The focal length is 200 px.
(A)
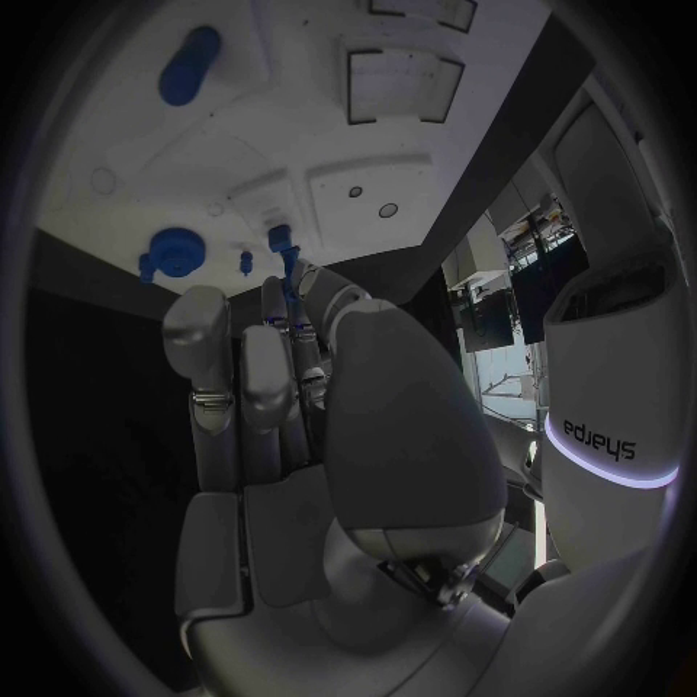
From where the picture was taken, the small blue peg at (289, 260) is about 21.0 cm away.
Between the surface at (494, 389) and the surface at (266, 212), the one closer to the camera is the surface at (266, 212).
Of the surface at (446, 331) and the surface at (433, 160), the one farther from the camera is the surface at (446, 331).
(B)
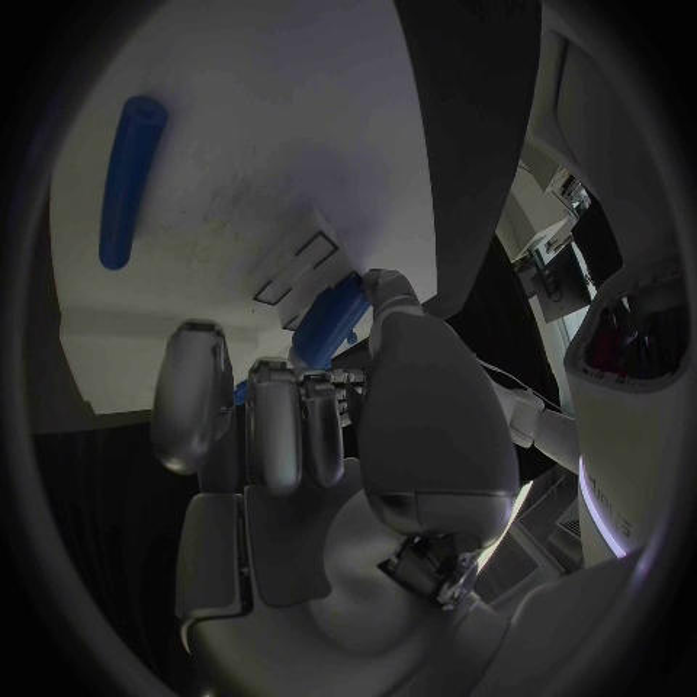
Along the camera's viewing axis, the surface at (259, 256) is 9.8 cm out.
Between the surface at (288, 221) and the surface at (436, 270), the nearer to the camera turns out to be the surface at (288, 221).
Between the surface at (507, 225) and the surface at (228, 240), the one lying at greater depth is the surface at (507, 225).
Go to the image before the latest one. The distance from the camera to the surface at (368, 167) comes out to 13.5 cm.
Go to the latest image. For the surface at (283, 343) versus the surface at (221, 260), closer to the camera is the surface at (221, 260).
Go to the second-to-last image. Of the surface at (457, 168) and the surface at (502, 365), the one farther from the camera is the surface at (502, 365).
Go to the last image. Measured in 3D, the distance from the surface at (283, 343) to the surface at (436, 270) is 19.6 cm.
